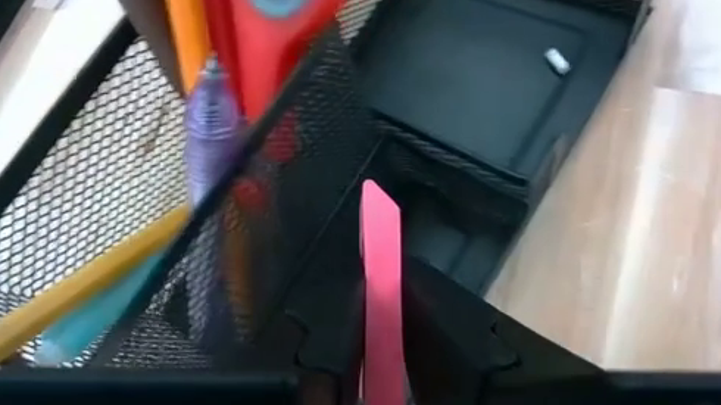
How far off is the pink eraser seen at x=381, y=307 from point x=6, y=258, in m? Tell me briefly.
About 0.095 m.
Camera-to-point x=192, y=13 range, in m? Tell me briefly.
Point x=192, y=13 sits about 0.102 m away.
So is the pink eraser seen at x=381, y=307 further from the camera than 0.05 m, would you say? Write 1 for yes and 0 for no.
1
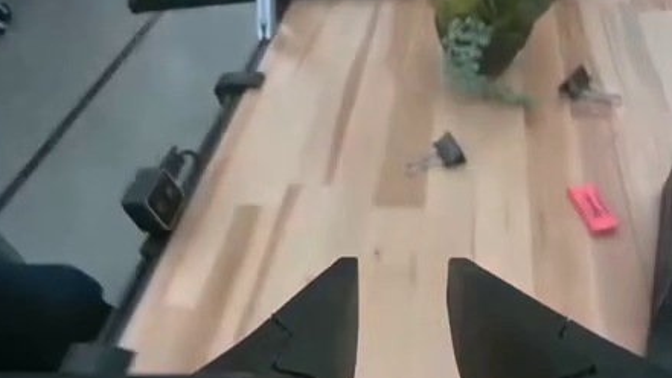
How far off is point x=3, y=92 from point x=107, y=46, in m? Tell me briefly.
About 0.568 m.
Camera-to-potted green plant seen at x=492, y=12 range, in m? Use a full sentence.
The potted green plant seen at x=492, y=12 sits about 0.476 m away.
So is point x=156, y=80 further from the camera than 1 m, would you say? Write 1 for yes and 0 for no.
1
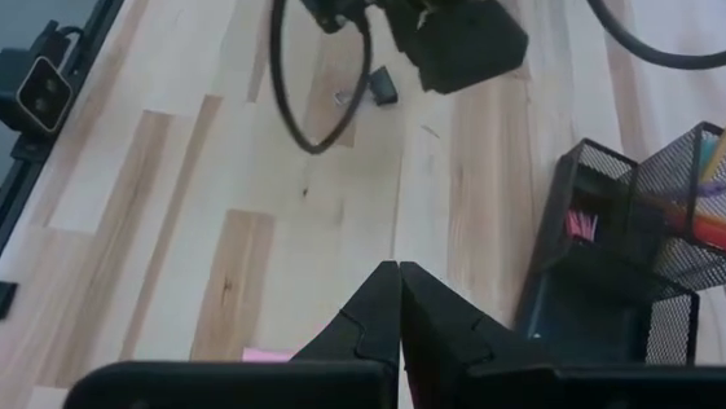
How far off is point x=652, y=143 from the clip seen at x=383, y=87, in m? Tell me briefly.
About 0.281 m.
Camera-to-clip seen at x=383, y=87 range, in m? Tell me briefly.
The clip seen at x=383, y=87 sits about 0.383 m away.
So is point x=11, y=353 further from the camera than 0.5 m, would you say? Write 1 for yes and 0 for no.
0
